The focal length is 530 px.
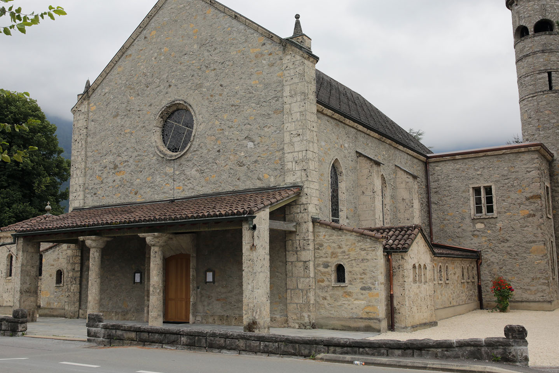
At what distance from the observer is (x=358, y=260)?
14.8 m

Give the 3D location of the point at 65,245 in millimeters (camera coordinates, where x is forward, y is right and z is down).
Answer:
(20784, -8456, 2308)

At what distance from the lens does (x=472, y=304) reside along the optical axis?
897 inches

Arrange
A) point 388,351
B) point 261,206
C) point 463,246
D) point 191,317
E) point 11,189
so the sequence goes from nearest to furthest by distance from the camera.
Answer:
point 388,351
point 261,206
point 191,317
point 463,246
point 11,189

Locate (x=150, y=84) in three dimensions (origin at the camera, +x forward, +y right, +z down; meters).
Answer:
(19.50, -4.80, -3.79)

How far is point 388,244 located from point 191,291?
6.43 metres

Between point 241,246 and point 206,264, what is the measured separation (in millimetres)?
1446

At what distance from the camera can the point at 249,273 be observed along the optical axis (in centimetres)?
1360

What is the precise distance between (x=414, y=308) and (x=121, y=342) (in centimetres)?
801

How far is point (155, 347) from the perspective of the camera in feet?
40.5

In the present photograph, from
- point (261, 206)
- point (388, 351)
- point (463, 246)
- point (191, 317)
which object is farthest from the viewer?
point (463, 246)

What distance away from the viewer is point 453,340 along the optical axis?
974 cm

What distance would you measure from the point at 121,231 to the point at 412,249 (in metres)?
8.76

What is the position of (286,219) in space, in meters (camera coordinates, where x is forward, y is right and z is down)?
(15.90, 0.21, 0.99)

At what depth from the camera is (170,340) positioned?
1219cm

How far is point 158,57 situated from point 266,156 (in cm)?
636

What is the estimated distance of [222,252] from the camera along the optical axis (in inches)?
661

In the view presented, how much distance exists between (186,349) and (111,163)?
10.2 metres

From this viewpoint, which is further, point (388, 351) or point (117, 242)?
point (117, 242)

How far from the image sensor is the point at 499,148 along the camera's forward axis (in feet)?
79.8

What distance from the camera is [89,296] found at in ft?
55.8

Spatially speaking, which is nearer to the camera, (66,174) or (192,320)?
(192,320)

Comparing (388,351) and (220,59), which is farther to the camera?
(220,59)
